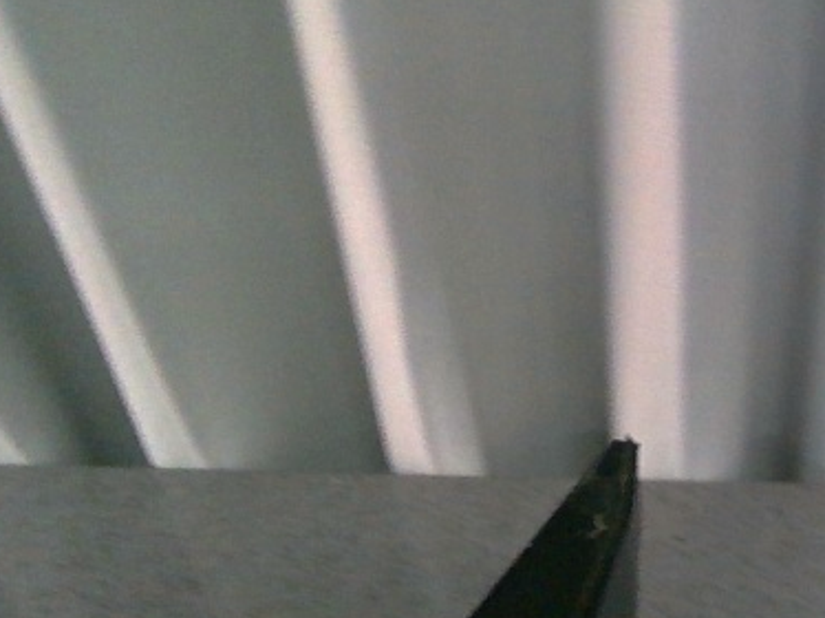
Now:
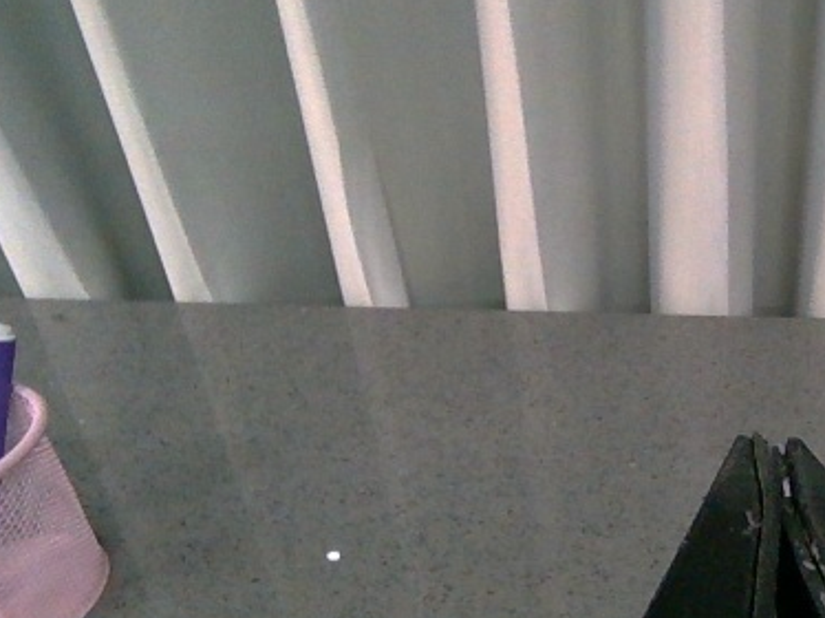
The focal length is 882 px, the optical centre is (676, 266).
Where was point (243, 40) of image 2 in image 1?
[253, 119]
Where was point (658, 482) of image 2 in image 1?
out of view
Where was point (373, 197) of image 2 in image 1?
[442, 339]
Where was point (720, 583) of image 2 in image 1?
on the gripper
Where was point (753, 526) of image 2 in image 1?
on the gripper
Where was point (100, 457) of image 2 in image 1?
out of view
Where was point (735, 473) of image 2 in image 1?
on the gripper
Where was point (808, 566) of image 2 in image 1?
on the gripper
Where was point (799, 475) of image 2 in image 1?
on the gripper
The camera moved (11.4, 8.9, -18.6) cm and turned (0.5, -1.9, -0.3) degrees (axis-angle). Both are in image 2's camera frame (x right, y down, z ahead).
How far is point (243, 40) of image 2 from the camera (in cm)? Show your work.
In image 1: (253, 119)
Lens distortion: small
With the camera's turn undone = (253, 119) rotated by (-0.5, 1.9, 0.3) degrees = (290, 127)
Parallax in y = 127 - 40 = 87 px
Pixels from centre = 127 - 266 = -139 px
Depth = (focal length · move down - pixels from centre · move ahead) / parallax = (882 · 8.9 - (-139) · (-18.6)) / 87 = (7849.8 - 2585.4) / 87 = 5264.4 / 87 = 60.5 cm
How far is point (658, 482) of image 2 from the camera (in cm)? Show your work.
In image 1: out of view, so can't triangulate
Estimated depth ≈ 49.7 cm
